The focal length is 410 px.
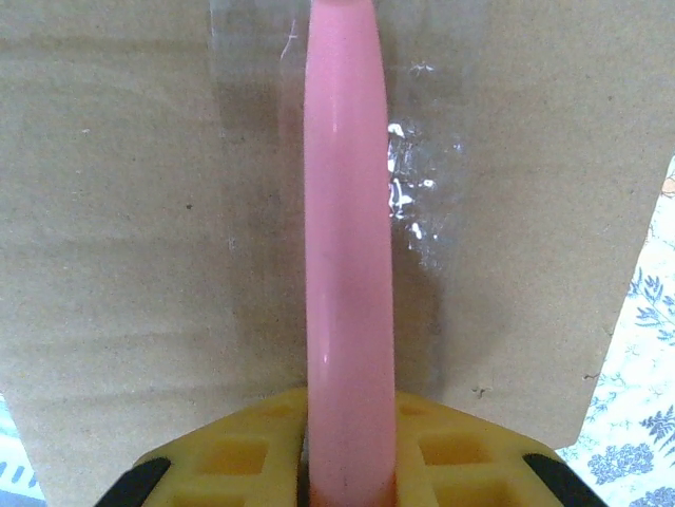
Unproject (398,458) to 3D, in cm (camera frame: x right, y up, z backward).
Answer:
(0.9, -3.2, -6.3)

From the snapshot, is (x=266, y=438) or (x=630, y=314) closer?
(x=266, y=438)

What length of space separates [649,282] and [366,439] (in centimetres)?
33.2

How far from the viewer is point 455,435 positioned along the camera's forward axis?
2.68 inches

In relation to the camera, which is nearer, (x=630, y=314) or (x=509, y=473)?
(x=509, y=473)

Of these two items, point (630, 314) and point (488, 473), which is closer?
point (488, 473)

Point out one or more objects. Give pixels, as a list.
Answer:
- upper-centre tape [427,158]
- glossy pink rod [348,265]

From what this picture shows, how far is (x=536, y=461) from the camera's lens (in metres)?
0.06

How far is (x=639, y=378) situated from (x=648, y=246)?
12.6 cm

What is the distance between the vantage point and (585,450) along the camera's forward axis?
0.37m

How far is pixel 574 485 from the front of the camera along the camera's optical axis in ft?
0.18

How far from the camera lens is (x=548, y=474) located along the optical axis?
2.29 inches

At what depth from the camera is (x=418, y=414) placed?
0.08 meters

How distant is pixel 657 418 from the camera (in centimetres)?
36.4

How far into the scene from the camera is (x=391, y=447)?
0.199 feet

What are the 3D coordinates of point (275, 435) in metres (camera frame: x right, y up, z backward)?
(-0.011, -0.031, -0.070)

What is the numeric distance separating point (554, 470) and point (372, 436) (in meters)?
0.03
